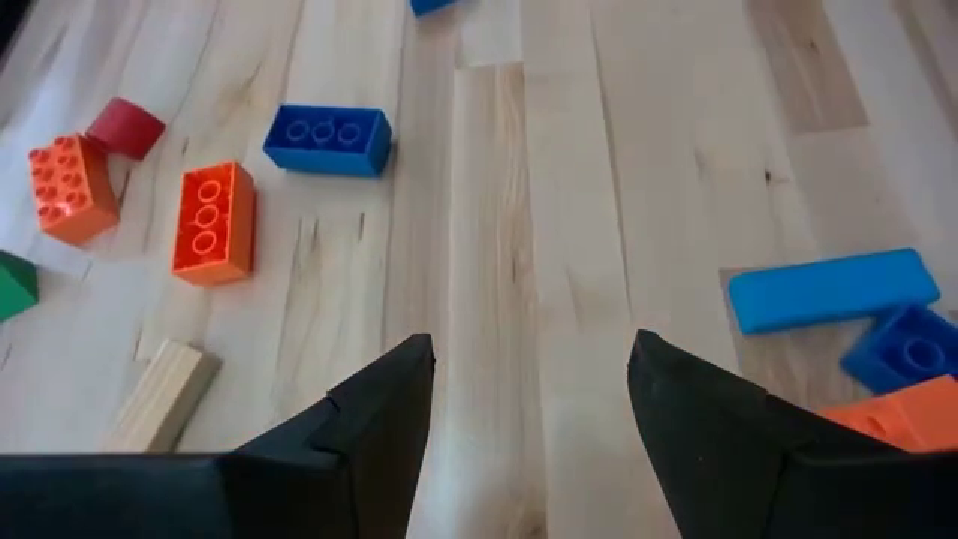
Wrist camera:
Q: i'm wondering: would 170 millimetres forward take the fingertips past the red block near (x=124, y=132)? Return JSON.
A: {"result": false}
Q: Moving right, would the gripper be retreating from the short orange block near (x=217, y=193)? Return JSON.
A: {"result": true}
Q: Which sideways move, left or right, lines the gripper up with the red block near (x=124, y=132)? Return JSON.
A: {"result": "left"}
